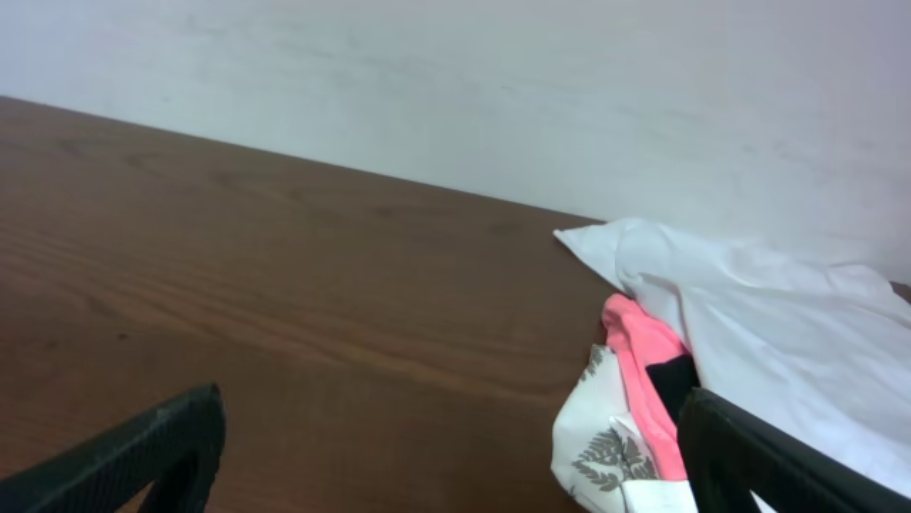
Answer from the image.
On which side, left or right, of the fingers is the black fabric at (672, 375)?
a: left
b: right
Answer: b: right
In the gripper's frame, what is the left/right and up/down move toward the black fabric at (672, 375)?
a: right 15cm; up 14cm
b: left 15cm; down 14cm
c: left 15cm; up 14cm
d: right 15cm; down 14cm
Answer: d: right 15cm; down 14cm
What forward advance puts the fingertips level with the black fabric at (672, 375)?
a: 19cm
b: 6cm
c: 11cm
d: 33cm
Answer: a: 19cm
